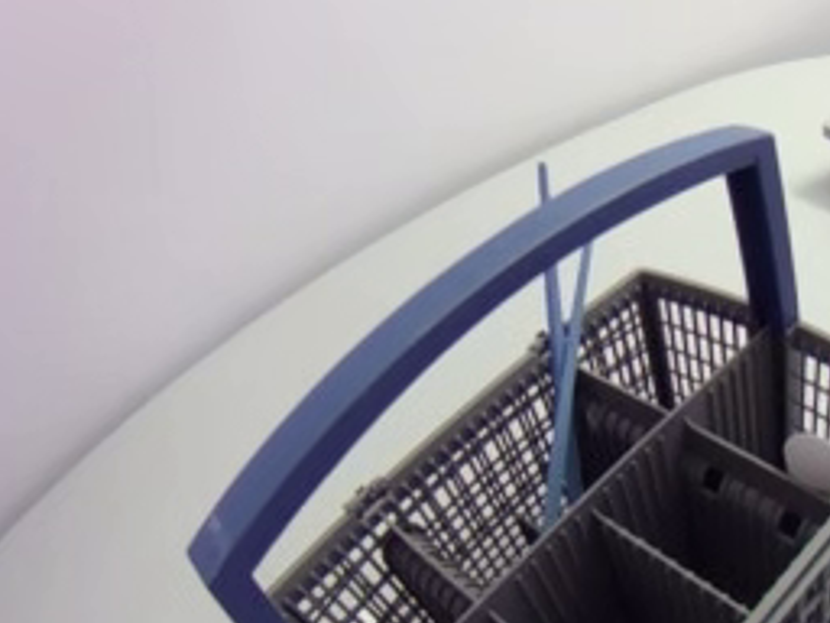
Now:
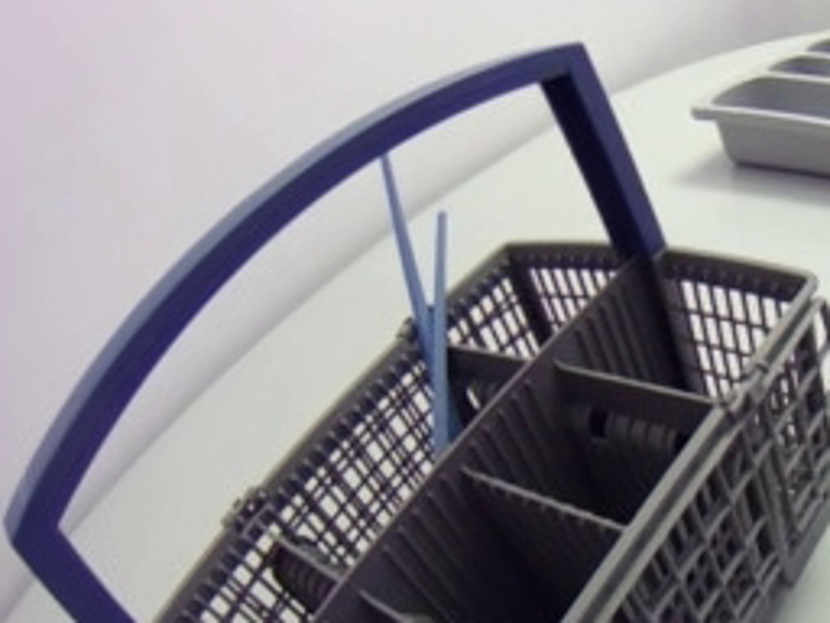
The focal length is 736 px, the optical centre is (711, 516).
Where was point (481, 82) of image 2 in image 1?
[680, 173]
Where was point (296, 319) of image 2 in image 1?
[393, 243]
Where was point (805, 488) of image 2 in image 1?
out of view
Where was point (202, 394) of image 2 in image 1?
[287, 299]
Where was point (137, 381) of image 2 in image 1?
[336, 450]
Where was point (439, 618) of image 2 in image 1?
out of view
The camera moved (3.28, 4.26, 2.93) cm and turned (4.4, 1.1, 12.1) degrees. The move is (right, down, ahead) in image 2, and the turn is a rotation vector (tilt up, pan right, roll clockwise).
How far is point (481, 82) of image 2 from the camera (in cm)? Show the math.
Same point in image 1: (680, 173)
Lens distortion: too large to triangulate
Depth ≈ 17.1 cm
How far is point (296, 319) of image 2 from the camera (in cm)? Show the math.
Same point in image 1: (393, 243)
Lens distortion: too large to triangulate
Depth ≈ 56.9 cm
